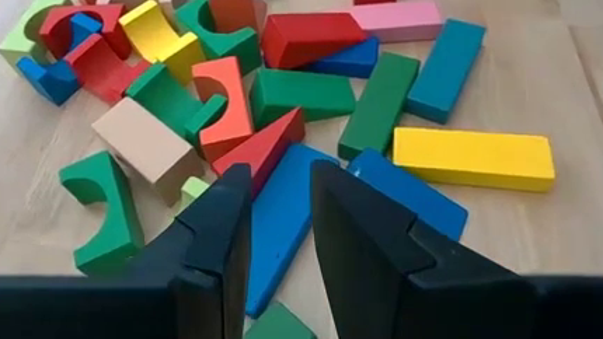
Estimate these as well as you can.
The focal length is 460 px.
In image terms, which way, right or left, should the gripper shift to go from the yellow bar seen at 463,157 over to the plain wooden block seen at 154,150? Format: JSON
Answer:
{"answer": "left"}
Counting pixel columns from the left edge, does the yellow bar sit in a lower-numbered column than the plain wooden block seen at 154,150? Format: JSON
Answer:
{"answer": "no"}
